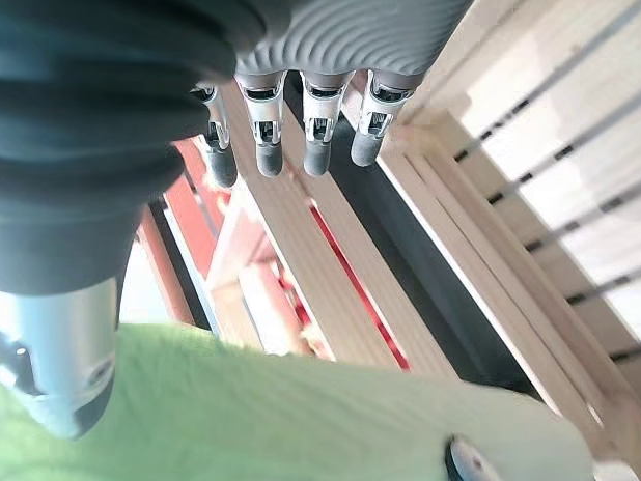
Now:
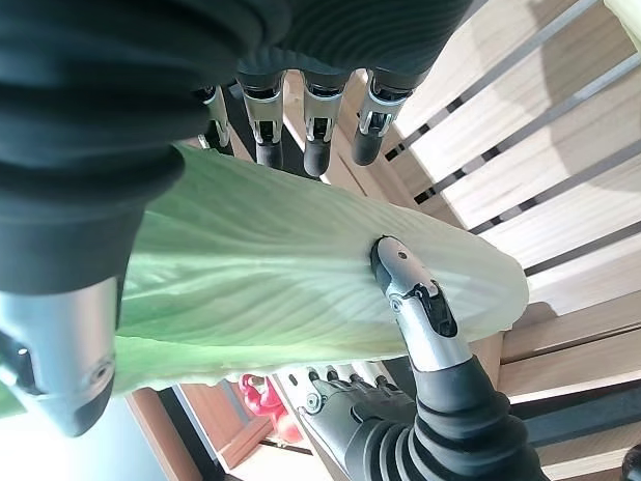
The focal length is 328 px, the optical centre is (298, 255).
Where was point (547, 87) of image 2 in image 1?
out of view
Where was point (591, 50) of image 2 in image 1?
out of view
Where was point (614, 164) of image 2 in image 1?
out of view
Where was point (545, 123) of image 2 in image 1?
out of view
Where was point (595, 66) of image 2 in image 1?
out of view
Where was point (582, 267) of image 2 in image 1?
out of view
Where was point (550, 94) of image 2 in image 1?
out of view
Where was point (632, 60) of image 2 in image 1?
out of view
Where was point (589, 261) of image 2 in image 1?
out of view
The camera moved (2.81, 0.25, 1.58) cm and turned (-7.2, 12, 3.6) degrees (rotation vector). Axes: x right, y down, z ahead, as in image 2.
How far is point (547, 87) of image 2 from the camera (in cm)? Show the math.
Match in image 1: out of view, so can't triangulate
Depth by eye ≈ 38.9 cm
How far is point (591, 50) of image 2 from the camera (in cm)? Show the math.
Match in image 1: out of view, so can't triangulate
Depth by eye ≈ 35.9 cm
